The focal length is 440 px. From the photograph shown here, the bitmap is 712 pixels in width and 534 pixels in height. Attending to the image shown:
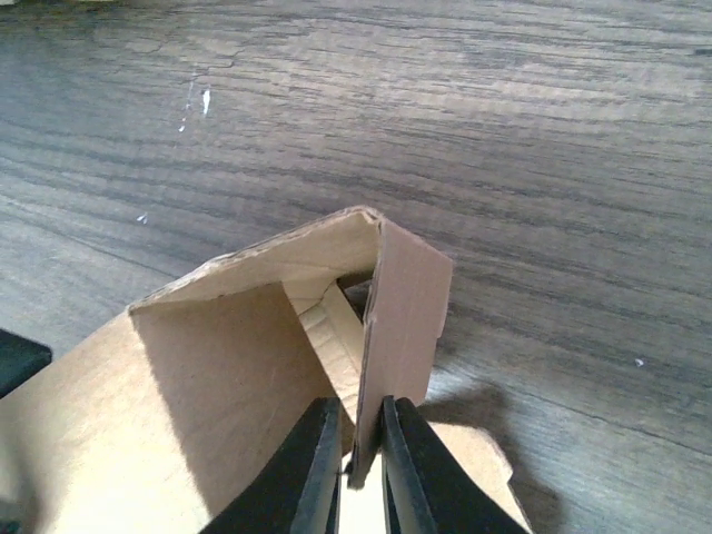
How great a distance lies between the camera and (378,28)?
0.174 metres

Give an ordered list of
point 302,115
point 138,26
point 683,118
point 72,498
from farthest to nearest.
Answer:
point 138,26 > point 302,115 > point 683,118 > point 72,498

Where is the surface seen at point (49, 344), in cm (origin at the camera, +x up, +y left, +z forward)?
(-4.1, 16.1, 22.7)

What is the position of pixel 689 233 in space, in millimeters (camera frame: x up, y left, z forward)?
(11, -107, 137)

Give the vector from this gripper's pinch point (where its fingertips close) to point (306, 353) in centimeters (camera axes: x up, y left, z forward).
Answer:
(1.3, 1.4, 1.5)

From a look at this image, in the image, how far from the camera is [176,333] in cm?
9.1

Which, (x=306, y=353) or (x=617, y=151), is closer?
(x=306, y=353)

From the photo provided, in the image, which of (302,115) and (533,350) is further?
(302,115)

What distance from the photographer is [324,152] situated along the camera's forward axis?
0.589 ft

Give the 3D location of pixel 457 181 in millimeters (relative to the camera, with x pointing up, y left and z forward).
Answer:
(32, -39, 161)

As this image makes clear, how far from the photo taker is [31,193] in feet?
0.775

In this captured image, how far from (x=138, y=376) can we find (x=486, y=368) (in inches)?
4.54

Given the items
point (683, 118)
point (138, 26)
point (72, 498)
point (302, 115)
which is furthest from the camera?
point (138, 26)

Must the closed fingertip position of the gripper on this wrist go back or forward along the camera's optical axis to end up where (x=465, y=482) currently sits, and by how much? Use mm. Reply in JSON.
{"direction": "back", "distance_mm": 35}

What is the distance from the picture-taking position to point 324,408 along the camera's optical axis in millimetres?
86

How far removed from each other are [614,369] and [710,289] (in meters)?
0.038

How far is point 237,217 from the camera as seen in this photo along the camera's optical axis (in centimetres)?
19.2

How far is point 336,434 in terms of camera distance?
7.9 centimetres

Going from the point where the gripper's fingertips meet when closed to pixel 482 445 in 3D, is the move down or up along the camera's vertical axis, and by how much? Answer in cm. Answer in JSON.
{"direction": "down", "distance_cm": 2.8}

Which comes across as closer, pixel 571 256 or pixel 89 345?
pixel 89 345

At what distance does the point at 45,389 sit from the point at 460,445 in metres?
0.126

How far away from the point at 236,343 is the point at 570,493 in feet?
0.410

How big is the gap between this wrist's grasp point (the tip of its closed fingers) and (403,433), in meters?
0.022

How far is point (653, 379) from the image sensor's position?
0.139 m

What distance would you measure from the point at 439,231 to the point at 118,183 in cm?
16.2

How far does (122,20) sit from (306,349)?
0.211m

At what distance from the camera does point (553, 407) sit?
0.148 meters
